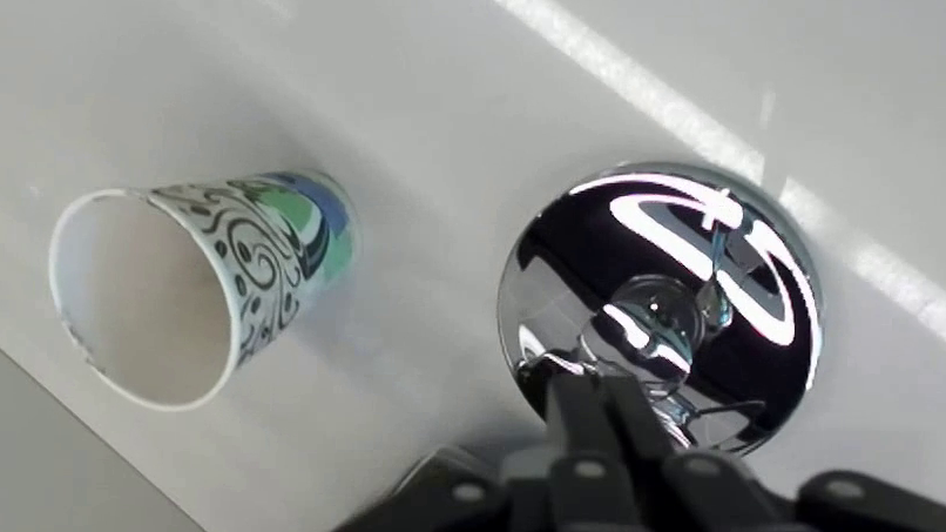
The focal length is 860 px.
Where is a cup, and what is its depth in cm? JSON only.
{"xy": [166, 283], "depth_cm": 36.8}
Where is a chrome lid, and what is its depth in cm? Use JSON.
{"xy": [656, 289], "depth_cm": 33.9}
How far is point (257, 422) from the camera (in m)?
0.481
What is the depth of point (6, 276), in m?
0.530
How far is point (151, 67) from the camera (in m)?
0.426
